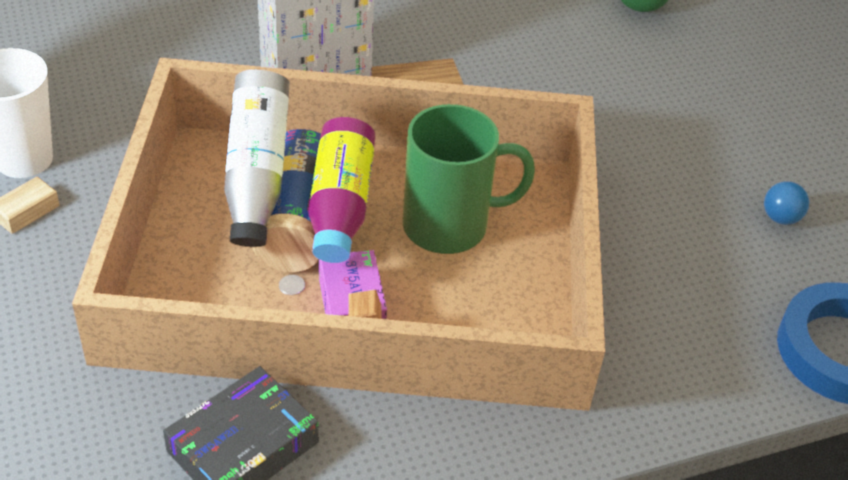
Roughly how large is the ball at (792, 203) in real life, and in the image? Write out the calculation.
Physical size ≈ 3.8 cm
Edges: (764, 203), (808, 203)
Size in pixels = 808 - 764 = 44 px
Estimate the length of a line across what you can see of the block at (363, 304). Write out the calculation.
Physical size ≈ 2.5 cm
Edges: (348, 304), (380, 304)
Size in pixels = 380 - 348 = 32 px
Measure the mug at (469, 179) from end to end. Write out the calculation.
Physical size ≈ 12.4 cm
Edges: (464, 251), (474, 109)
Size in pixels = sqrt((474 - 464)^2 + (251 - 109)^2) = 142 px
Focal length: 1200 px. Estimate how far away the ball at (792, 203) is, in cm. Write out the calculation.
Depth = focal length * physical size / size in pixels = 1200 * 3.8 / 44 = 103.6 cm
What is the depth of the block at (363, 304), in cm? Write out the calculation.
Depth = focal length * physical size / size in pixels = 1200 * 2.5 / 32 = 93.8 cm
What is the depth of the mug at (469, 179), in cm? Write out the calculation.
Depth = focal length * physical size / size in pixels = 1200 * 12.4 / 142 = 104.8 cm
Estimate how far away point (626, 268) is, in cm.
105.9
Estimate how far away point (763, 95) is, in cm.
124.0
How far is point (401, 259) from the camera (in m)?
1.047
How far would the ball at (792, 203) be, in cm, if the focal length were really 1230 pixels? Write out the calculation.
Depth = focal length * physical size / size in pixels = 1230 * 3.8 / 44 = 106.2 cm
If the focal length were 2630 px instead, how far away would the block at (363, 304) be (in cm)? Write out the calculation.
Depth = focal length * physical size / size in pixels = 2630 * 2.5 / 32 = 205.5 cm
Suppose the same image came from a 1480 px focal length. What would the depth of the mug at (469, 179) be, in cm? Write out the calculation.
Depth = focal length * physical size / size in pixels = 1480 * 12.4 / 142 = 129.2 cm
